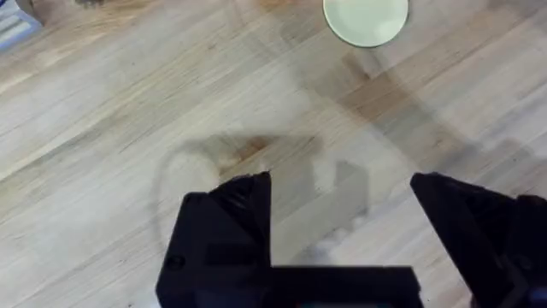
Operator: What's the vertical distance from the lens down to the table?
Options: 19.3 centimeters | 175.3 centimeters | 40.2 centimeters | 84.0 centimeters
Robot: 40.2 centimeters
